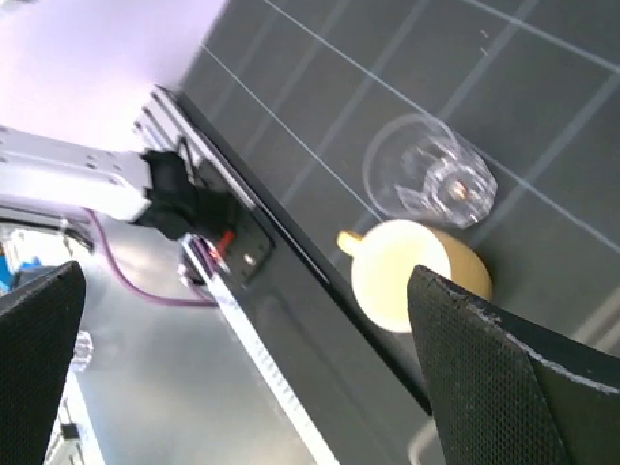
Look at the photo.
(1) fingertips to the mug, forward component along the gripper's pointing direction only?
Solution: Around 152 millimetres.
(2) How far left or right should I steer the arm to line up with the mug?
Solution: 110 millimetres to the right.
